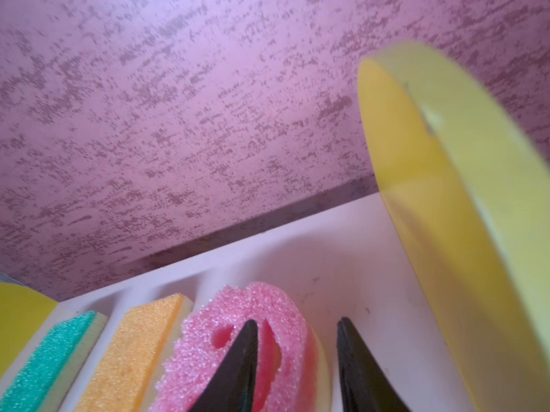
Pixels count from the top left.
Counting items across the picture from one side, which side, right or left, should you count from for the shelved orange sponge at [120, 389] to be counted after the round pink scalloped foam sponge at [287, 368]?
Right

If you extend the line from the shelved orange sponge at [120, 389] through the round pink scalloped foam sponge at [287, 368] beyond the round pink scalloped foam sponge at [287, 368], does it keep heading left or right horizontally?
Right

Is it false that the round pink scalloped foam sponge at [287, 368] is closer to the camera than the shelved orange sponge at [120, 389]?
No

